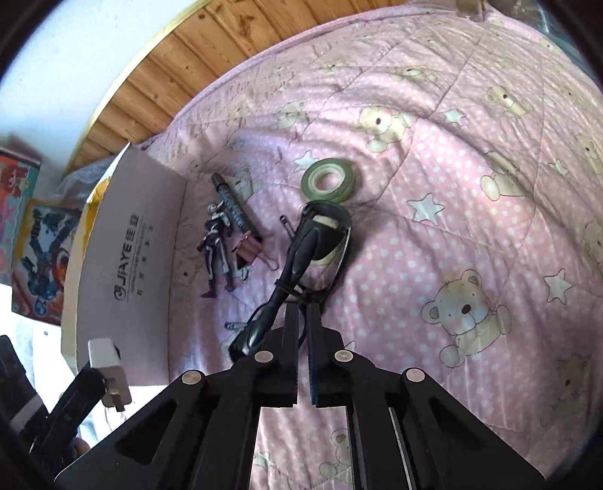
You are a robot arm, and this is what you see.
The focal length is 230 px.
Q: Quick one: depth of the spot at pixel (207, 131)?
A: 369 millimeters
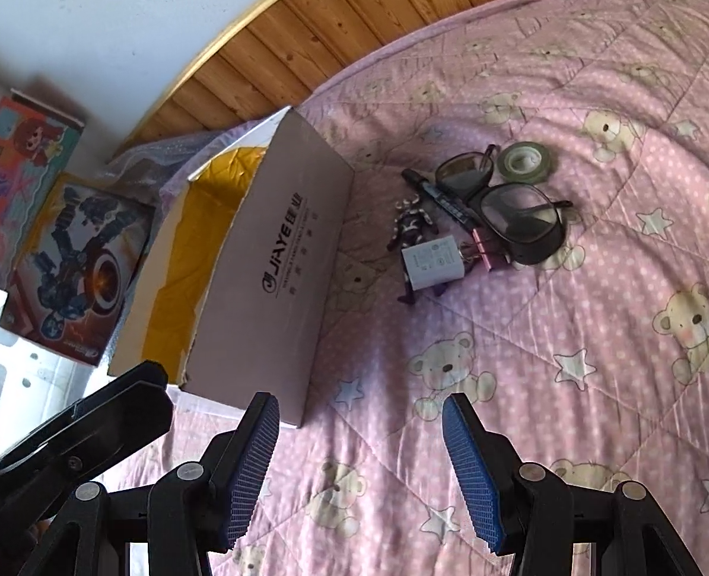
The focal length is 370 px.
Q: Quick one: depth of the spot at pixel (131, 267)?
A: 811 millimeters
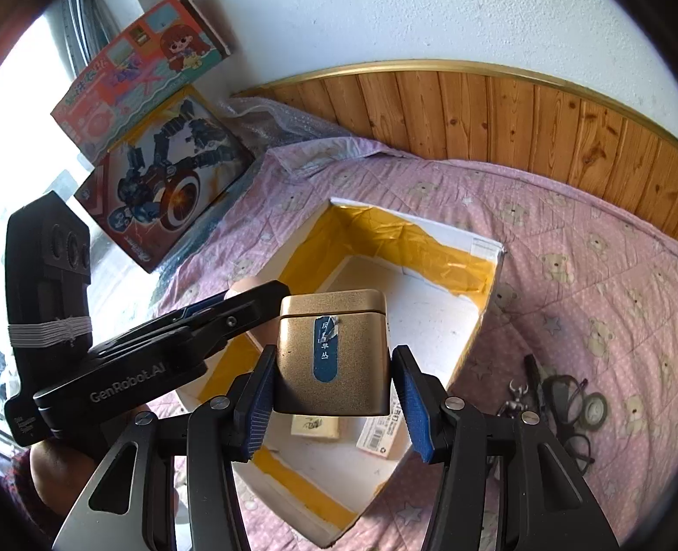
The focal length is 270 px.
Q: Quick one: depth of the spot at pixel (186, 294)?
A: 500 millimeters
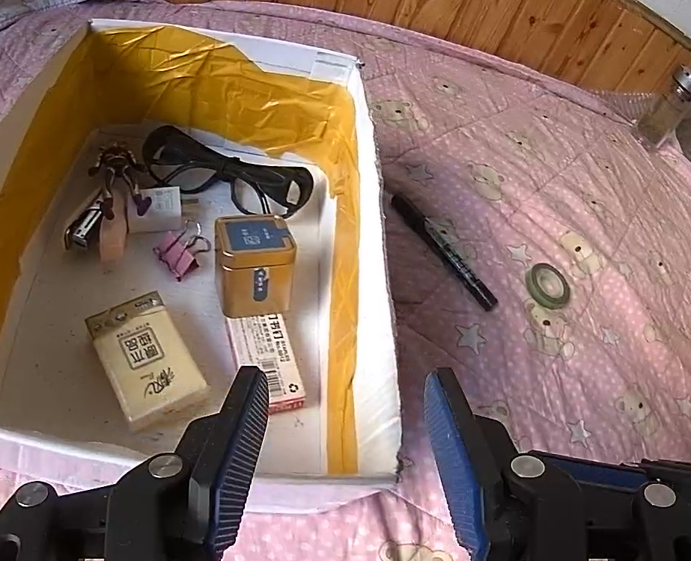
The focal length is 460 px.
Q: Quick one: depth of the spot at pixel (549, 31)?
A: 627 millimeters
